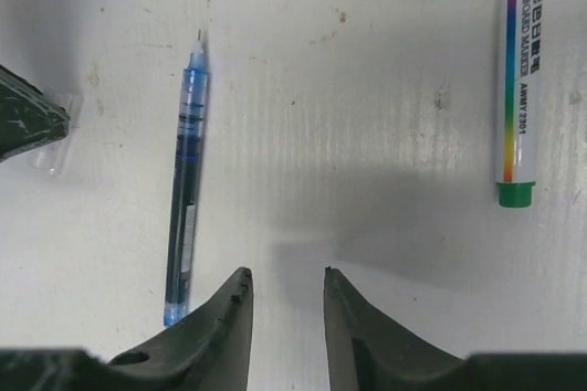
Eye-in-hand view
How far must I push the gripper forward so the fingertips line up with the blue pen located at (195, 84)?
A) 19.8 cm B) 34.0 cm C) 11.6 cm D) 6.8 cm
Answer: D) 6.8 cm
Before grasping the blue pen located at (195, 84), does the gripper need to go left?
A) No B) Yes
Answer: B) Yes
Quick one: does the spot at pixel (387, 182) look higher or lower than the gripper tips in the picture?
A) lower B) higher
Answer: B) higher
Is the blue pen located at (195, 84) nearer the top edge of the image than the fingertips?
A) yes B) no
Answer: A) yes
